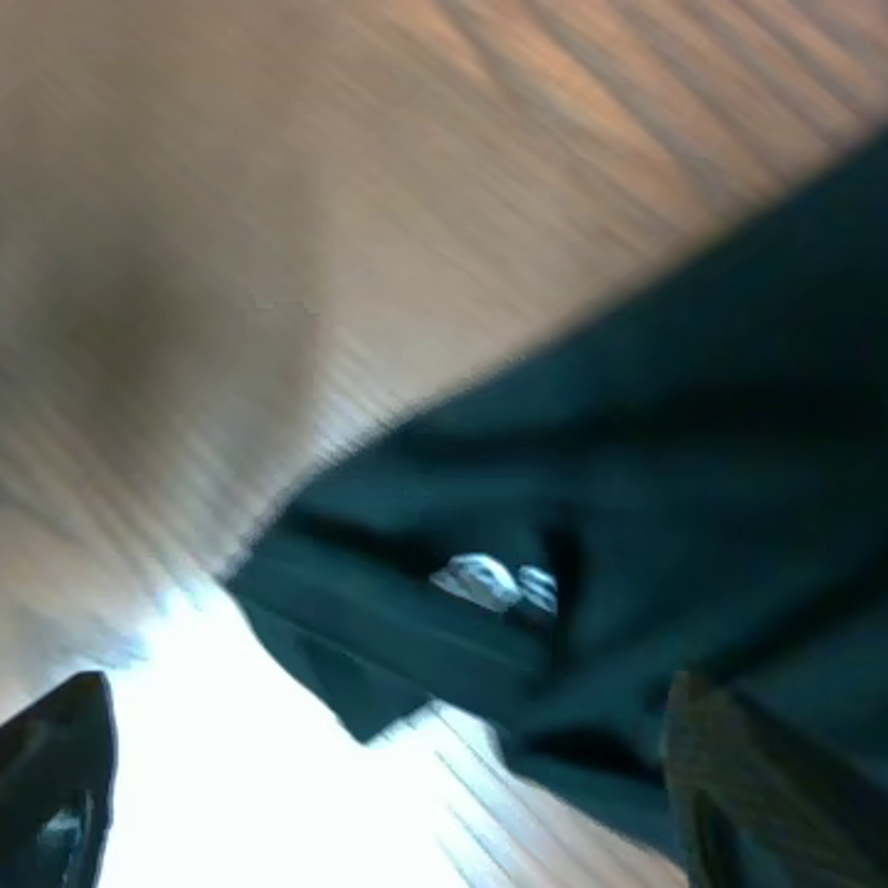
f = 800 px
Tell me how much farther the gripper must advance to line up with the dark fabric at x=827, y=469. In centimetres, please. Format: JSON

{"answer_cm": 10.7}

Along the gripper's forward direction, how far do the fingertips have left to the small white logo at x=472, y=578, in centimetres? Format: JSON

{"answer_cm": 10.8}

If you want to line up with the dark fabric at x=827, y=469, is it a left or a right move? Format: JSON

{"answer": "right"}

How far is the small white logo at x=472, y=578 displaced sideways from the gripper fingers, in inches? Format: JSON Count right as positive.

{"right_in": 0.9}

